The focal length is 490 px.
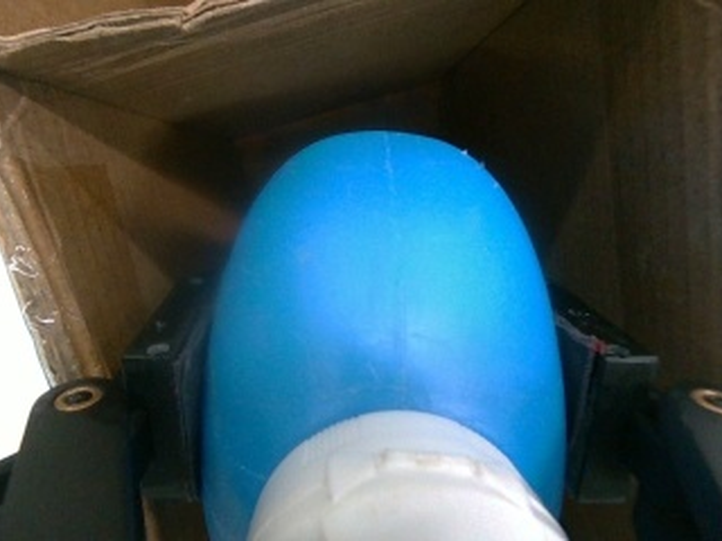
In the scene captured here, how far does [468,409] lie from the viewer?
69 mm

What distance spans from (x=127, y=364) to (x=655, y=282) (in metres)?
0.089

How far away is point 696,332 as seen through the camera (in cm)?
7.4

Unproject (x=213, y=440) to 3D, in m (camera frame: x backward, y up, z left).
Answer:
(-0.073, -0.026, 0.023)

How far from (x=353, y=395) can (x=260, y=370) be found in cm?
1.4

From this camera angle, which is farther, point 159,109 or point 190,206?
point 190,206

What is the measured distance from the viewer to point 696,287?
8.2 centimetres

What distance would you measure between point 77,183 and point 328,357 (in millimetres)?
51

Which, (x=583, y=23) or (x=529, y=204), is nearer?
(x=583, y=23)

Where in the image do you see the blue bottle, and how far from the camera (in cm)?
(386, 327), 6.9 cm

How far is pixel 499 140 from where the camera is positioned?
0.152 m

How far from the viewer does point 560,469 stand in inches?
3.07

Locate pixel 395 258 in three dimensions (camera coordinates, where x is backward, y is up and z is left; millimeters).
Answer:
(-73, 2, -5)

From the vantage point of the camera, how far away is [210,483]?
73mm

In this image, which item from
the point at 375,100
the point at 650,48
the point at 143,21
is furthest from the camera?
the point at 375,100

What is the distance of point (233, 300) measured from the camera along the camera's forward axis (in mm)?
77

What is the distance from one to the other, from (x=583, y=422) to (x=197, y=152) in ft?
0.422

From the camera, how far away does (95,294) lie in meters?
0.077
